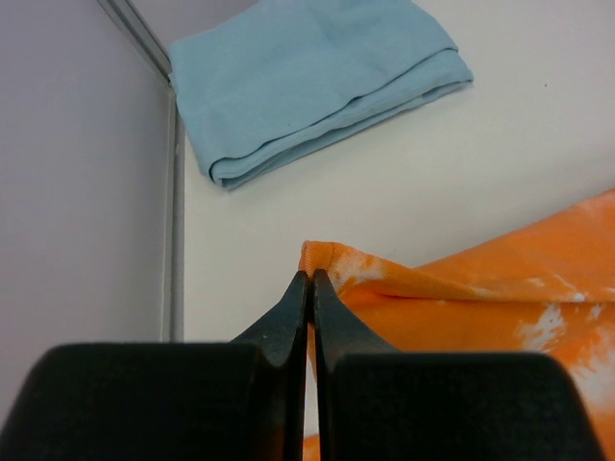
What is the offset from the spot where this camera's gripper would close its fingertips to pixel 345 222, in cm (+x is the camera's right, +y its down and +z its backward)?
(3.6, -2.8, -24.6)

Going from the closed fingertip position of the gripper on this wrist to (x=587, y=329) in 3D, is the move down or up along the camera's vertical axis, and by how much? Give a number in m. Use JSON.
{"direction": "down", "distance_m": 0.057}

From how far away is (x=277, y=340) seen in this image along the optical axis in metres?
0.081

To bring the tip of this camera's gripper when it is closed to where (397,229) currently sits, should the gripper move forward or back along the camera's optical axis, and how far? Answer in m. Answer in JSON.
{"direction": "forward", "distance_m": 0.226}

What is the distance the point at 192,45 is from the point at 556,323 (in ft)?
1.765

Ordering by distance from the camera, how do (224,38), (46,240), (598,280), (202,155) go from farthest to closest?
(224,38) > (202,155) > (46,240) > (598,280)

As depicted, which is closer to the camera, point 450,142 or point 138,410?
point 138,410

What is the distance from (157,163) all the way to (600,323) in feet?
1.825

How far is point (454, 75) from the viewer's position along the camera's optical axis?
411 mm

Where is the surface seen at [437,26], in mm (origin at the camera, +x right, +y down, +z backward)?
(148, -244, -443)

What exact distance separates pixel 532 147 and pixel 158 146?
0.503m

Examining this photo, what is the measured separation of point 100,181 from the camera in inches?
16.79

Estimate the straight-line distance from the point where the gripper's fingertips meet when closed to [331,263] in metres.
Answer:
0.011

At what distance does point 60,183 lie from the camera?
1.201ft

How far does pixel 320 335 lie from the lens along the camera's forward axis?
3.36 inches

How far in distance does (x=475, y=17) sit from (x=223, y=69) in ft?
1.096

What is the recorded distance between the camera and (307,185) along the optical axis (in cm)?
43.0

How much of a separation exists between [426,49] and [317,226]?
9.44 inches

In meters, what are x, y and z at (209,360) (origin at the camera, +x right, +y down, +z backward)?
(-0.009, 0.011, -0.033)

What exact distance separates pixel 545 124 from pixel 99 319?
49.0 cm

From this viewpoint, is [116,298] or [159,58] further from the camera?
[159,58]

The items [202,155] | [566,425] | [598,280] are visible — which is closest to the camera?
[566,425]

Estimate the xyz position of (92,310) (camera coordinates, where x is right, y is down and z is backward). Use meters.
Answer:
(-0.214, 0.077, -0.364)

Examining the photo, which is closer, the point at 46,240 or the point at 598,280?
the point at 598,280

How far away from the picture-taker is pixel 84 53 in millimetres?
458

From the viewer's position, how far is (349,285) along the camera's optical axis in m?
0.163

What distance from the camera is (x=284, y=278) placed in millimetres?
386
